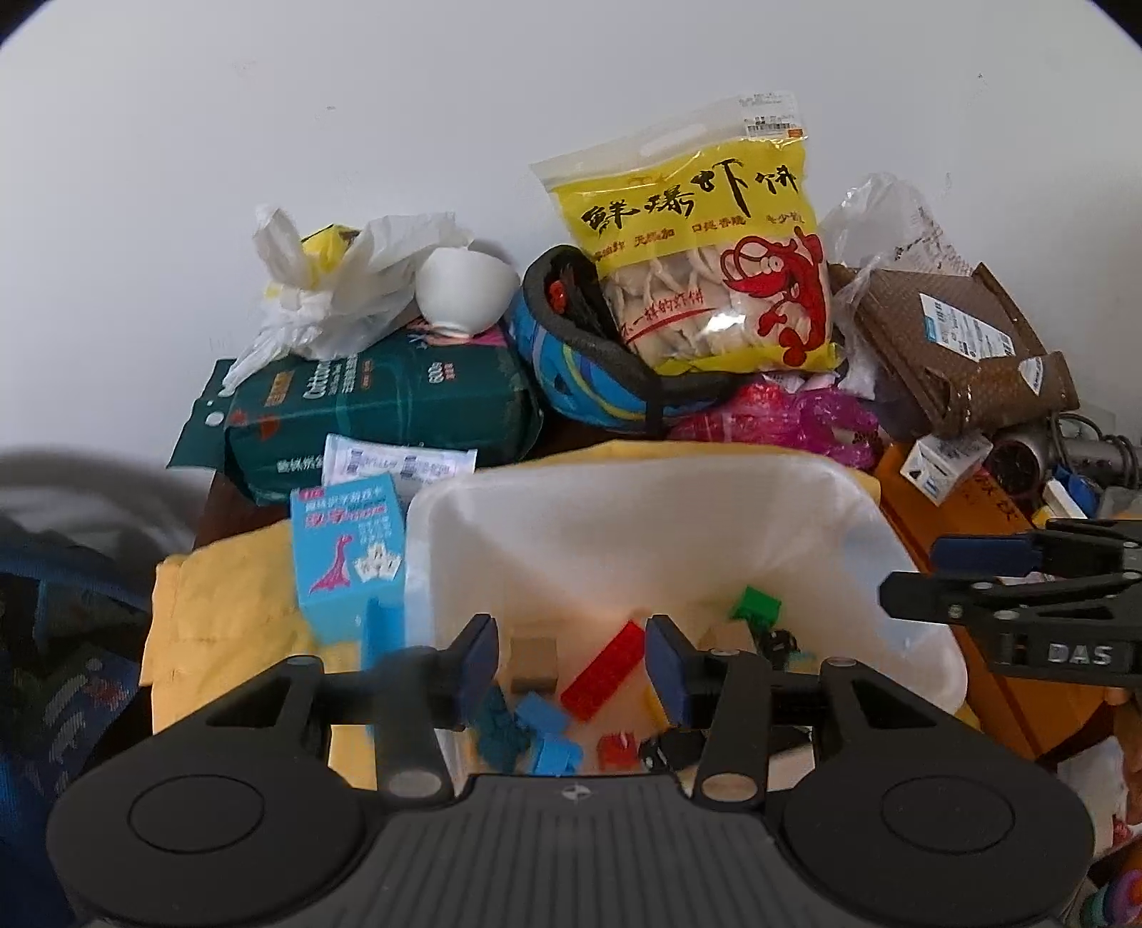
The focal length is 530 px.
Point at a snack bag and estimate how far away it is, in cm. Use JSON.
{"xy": [691, 214], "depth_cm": 43.6}
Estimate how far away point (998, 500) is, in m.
0.398
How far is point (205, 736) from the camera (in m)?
0.060
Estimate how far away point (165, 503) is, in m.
0.624
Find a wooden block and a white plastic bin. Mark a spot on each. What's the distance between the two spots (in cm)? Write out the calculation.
Wooden block: pixel (533, 662), depth ≈ 32.8 cm
White plastic bin: pixel (584, 549), depth ≈ 32.7 cm
Difference in the image plane ≈ 7.9 cm
Depth difference = 32.8 - 32.7 = 0.1 cm
Distance = sqrt(difference in the image plane^2 + depth difference^2) = sqrt(7.9^2 + 0.1^2) = 7.9 cm
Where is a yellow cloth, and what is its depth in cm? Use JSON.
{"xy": [228, 617], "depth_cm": 31.0}
